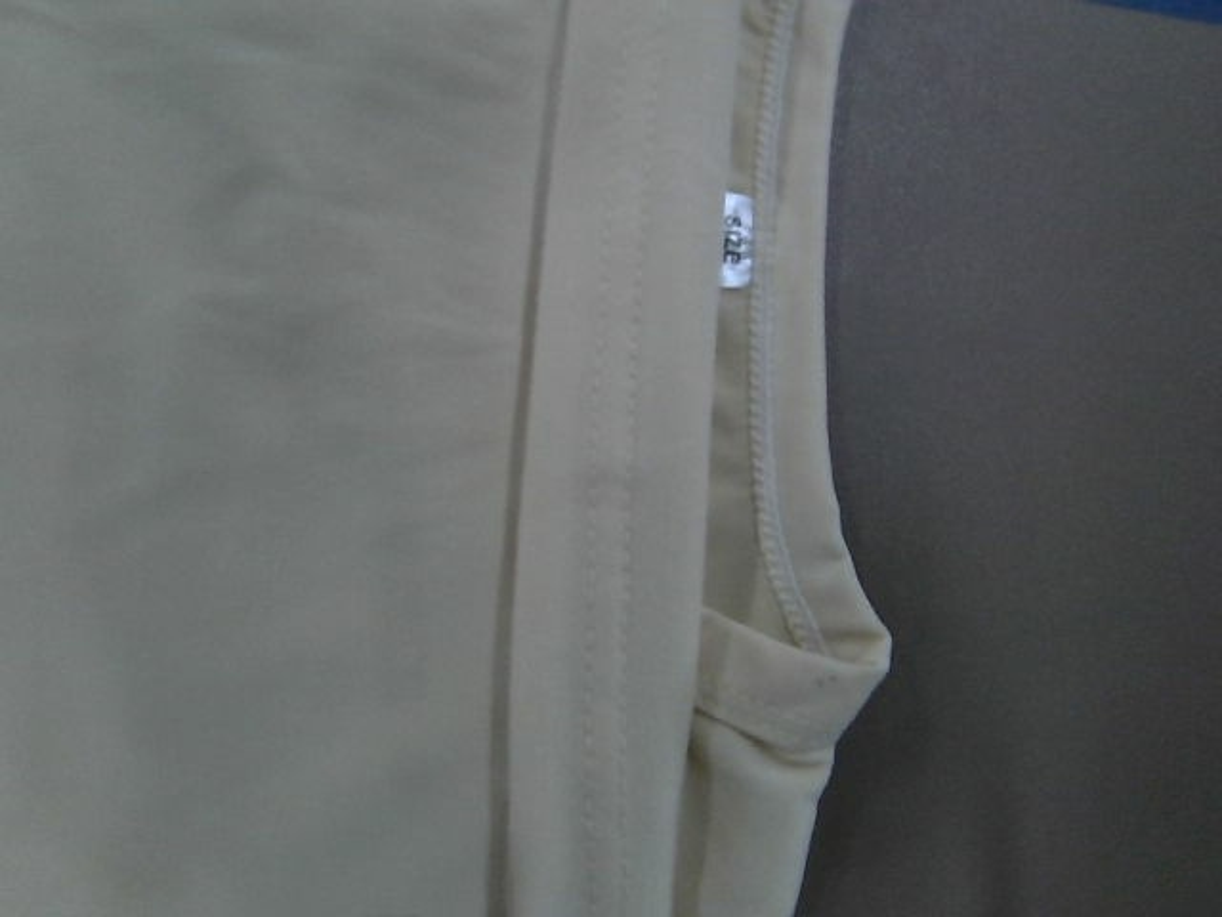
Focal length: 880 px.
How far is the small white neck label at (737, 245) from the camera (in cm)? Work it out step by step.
Actual size: about 2.0 cm
Opposite edges: (736, 289), (740, 194)
Size in pixels = sqrt((740 - 736)^2 + (289 - 194)^2) = 95 px
Distance from the camera = focal length * actual size / size in pixels = 880 * 2.0 / 95 = 18.5 cm
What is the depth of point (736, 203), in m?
0.18
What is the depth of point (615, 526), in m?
0.17
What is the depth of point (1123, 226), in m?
0.19
